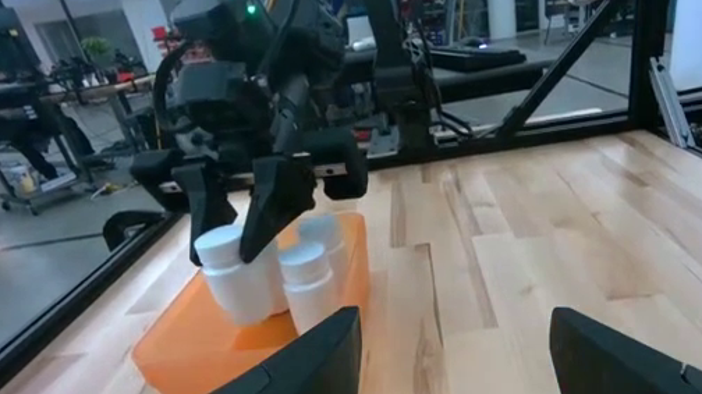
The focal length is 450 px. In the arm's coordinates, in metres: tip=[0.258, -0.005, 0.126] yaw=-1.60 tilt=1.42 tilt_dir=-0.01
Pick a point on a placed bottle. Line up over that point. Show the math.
Placed bottle: at (309, 277)
Where the gripper would land: below the image
Gap right in the image ≈ -0.104 m
Gap up in the image ≈ 0.193 m
Image right, in the arm's axes = (cos(yaw), sin(yaw)) = (cos(-1.60), sin(-1.60)) = (-0.029, -1.000)
Image up, in the arm's axes = (-sin(yaw), cos(yaw)) = (1.000, -0.029)
Move = gap right * image right + gap up * image up = -0.104 * (-0.029, -1.000) + 0.193 * (1.000, -0.029) = (0.196, 0.098) m
New position = tip + move = (0.258, -0.005) + (0.196, 0.098) = (0.454, 0.093) m
Distance to move = sqrt(0.196^2 + 0.098^2) = 0.219 m
Already lined up (within 0.02 m)? 0.219 >= 0.02, so no
